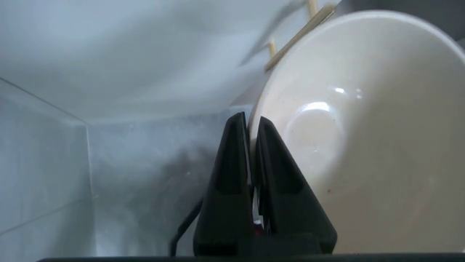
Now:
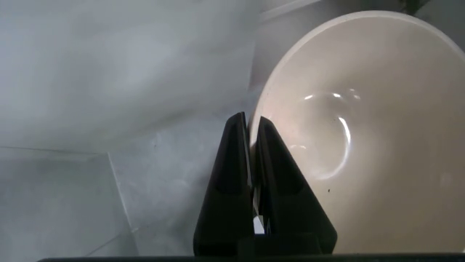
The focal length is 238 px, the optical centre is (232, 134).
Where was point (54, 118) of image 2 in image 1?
[101, 97]
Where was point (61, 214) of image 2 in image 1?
[57, 169]
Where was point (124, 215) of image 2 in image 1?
[89, 183]
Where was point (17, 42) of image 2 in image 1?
[141, 65]
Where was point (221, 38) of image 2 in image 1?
[233, 81]
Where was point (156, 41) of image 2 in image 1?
[201, 76]
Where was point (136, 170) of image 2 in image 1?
[109, 146]
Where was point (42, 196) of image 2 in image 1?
[49, 151]
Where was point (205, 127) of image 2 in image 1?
[179, 125]
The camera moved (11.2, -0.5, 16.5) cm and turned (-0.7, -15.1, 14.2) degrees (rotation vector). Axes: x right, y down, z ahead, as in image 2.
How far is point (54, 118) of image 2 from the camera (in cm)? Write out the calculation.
Match in image 1: (101, 97)
Lens distortion: small
Corrected for the turn = (101, 97) rotated by (0.7, 15.1, -14.2) degrees = (169, 121)
Shift in x = 169 - 54 = 115 px
Pixels from centre = 169 - 232 = -63 px
Depth = (focal length * move right - pixels from centre * move ahead) / shift = (238 * 11.2 - (-63) * 16.5) / 115 = (2665.6 - (-1039.5)) / 115 = 3705.1 / 115 = 32.2 cm
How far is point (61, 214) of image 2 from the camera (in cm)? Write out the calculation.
Match in image 1: (57, 169)
Lens distortion: small
Corrected for the turn = (57, 169) rotated by (0.7, 15.1, -14.2) degrees = (150, 191)
Shift in x = 150 - 61 = 89 px
Pixels from centre = 150 - 232 = -82 px
Depth = (focal length * move right - pixels from centre * move ahead) / shift = (238 * 11.2 - (-82) * 16.5) / 89 = (2665.6 - (-1353)) / 89 = 4018.6 / 89 = 45.2 cm
